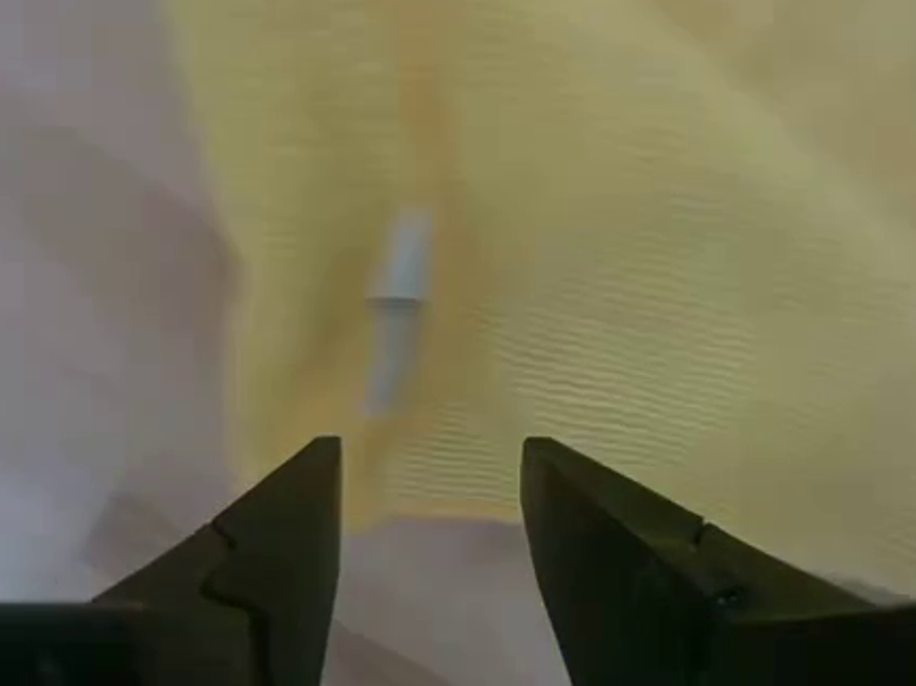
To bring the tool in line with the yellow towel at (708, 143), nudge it right.
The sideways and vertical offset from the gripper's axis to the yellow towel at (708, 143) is 5 cm right and 5 cm up.
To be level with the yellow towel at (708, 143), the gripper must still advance 4 cm.
